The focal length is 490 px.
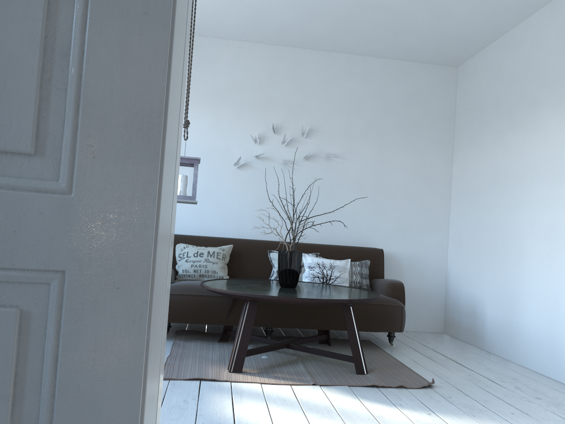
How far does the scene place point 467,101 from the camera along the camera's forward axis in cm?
495

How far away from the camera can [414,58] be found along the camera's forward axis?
5.05 meters

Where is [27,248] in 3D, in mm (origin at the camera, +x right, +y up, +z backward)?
(-372, -40, -715)

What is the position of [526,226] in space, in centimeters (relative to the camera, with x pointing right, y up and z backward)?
(192, -4, -386)

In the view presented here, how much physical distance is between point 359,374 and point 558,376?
142 cm

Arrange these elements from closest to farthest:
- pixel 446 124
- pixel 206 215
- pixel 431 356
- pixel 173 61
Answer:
1. pixel 173 61
2. pixel 431 356
3. pixel 206 215
4. pixel 446 124

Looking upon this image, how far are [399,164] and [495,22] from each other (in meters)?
1.55

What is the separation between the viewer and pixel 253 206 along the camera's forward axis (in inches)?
192

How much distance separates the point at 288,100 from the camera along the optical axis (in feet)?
16.2

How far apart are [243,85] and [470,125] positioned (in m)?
2.29

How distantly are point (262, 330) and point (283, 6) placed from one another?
2860mm

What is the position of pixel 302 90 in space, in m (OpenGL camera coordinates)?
(0.20, 1.33, -4.97)

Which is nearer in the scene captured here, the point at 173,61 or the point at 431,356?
the point at 173,61

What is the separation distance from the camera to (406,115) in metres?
5.11

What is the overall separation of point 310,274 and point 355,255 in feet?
2.02

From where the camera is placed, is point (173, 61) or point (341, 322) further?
point (341, 322)

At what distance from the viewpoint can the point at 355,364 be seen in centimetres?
320

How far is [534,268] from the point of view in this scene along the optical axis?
12.2 ft

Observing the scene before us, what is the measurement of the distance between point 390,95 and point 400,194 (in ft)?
3.40

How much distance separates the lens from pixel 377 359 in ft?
12.0

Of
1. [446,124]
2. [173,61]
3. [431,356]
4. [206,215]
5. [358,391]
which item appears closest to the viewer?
[173,61]

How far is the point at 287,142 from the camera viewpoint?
4.94 meters

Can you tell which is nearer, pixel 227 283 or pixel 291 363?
pixel 291 363
